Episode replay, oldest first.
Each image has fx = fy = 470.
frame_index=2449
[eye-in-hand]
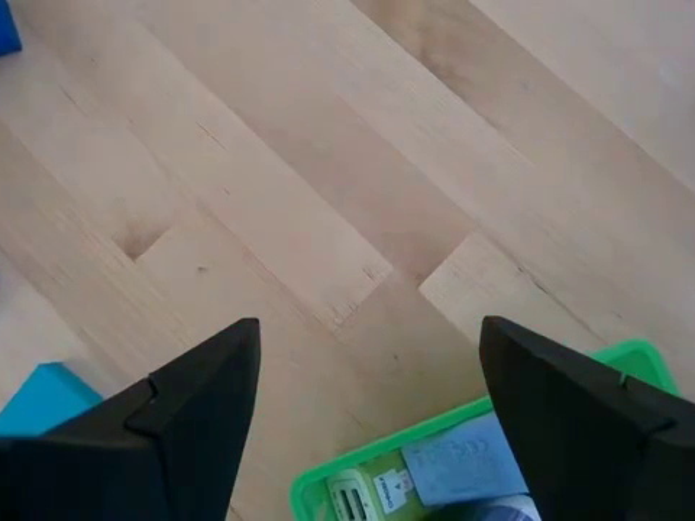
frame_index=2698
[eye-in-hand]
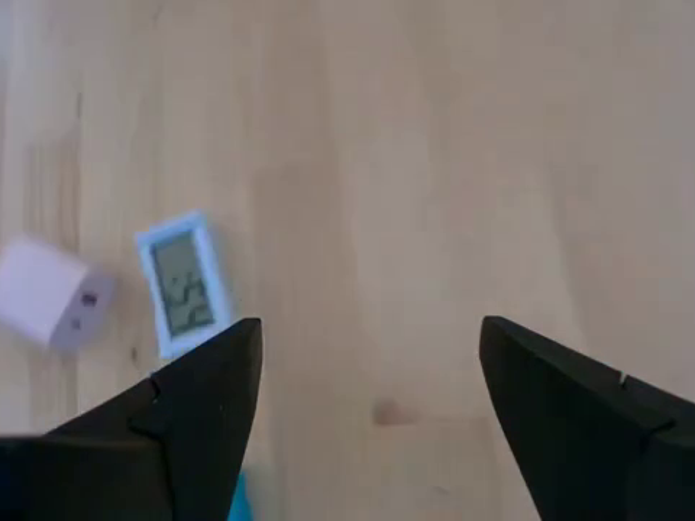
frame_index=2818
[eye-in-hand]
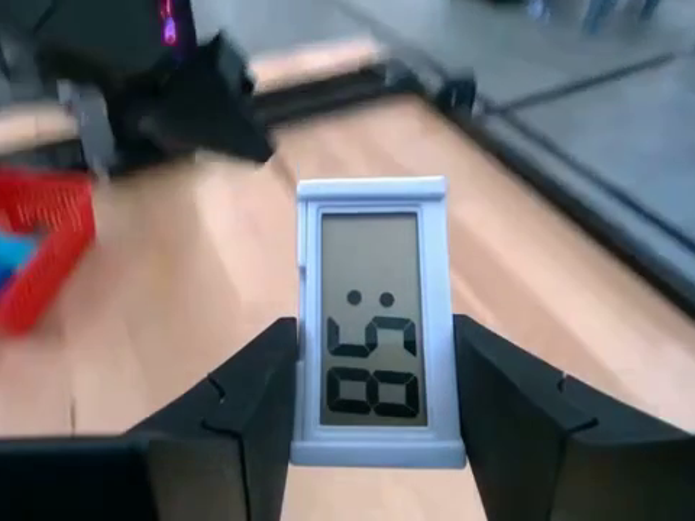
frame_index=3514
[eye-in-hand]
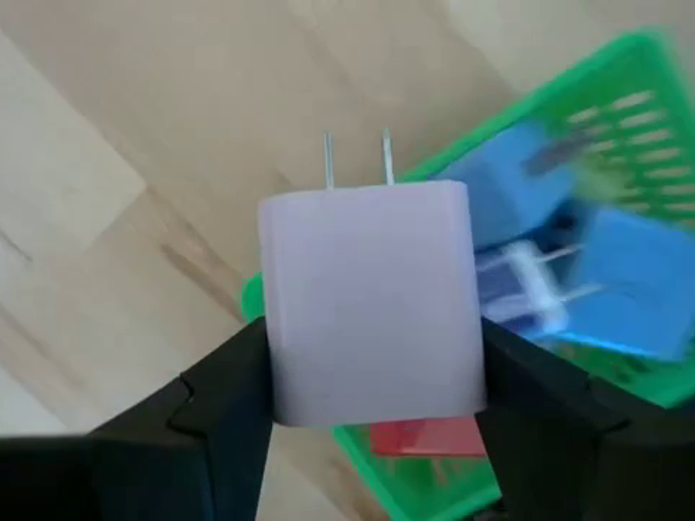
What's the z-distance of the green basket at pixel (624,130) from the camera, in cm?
16 centimeters
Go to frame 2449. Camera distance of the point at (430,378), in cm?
24 centimeters
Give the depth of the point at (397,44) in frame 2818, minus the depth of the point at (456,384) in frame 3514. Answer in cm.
273 centimeters
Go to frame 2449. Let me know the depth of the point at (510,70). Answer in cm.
26 centimeters
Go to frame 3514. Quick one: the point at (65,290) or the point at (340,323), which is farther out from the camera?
the point at (65,290)
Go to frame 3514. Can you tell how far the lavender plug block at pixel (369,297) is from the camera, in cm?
9 centimeters
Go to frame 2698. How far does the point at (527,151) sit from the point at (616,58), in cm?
7 centimeters
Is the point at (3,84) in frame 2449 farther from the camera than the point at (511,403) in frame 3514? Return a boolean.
true
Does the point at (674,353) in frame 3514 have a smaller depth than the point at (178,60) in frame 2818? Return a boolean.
true
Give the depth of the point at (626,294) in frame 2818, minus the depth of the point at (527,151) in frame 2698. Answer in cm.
20 centimeters
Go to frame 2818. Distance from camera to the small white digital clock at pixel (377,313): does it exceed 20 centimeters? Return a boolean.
false
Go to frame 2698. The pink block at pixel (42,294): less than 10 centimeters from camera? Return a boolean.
false
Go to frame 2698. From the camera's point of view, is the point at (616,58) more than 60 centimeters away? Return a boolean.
false
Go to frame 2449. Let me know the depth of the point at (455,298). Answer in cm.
24 centimeters
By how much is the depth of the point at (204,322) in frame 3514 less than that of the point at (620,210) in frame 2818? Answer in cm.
161 centimeters
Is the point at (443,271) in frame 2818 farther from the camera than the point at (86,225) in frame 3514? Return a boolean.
false
